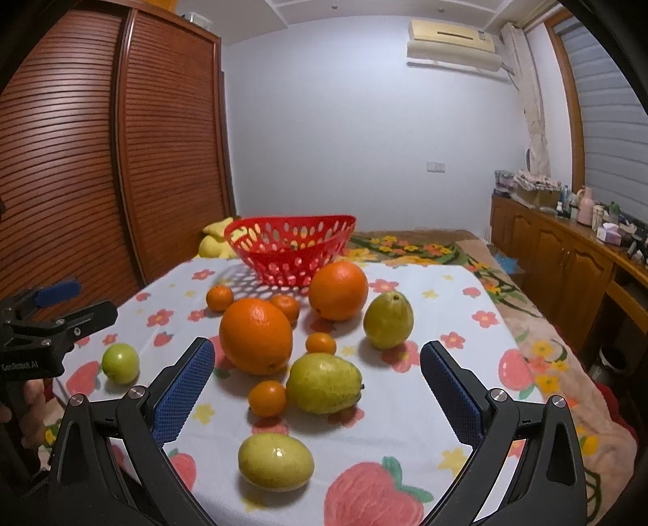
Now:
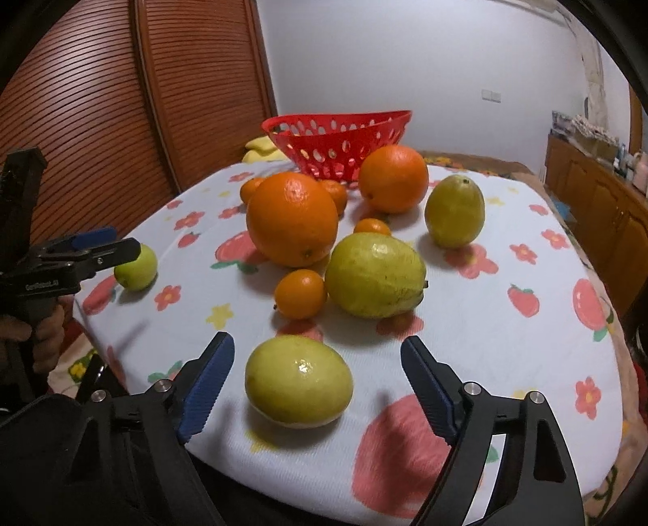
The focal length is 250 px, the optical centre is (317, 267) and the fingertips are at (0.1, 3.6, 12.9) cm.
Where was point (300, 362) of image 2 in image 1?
[276, 449]
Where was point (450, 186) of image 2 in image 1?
[382, 304]
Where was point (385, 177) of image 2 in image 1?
[330, 296]
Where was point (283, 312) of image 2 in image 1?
[256, 412]
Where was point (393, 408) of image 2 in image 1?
[346, 473]
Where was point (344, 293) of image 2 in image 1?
[301, 400]
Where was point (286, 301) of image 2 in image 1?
[258, 405]
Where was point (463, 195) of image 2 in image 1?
[393, 311]
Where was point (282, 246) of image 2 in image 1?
[251, 362]
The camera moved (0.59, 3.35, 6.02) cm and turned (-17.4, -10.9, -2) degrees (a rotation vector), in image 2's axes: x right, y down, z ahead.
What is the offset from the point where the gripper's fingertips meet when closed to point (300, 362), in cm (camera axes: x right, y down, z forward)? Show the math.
Match in image 1: (276, 449)
Lens distortion: too large to triangulate
Depth by eye: about 10.5 cm
Right of the camera: about -0.8 cm
Down from the camera: about 4.2 cm
From the fingertips = (right, down, depth) - fingertips = (-0.8, 4.2, 10.5) - (0.1, 3.6, 12.9) = (-0.9, 0.6, -2.4) cm
Between the fingers? yes
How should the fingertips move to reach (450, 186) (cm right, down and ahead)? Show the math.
Match in image 1: (382, 304)
Lens distortion: too large to triangulate
Depth by eye: about 17.9 cm
Right of the camera: about 11.1 cm
Down from the camera: about -6.8 cm
From the fingertips = (right, down, depth) - fingertips = (11.1, -6.8, 17.9) - (0.1, 3.6, 12.9) = (11.0, -10.4, 5.0) cm
Between the fingers? no
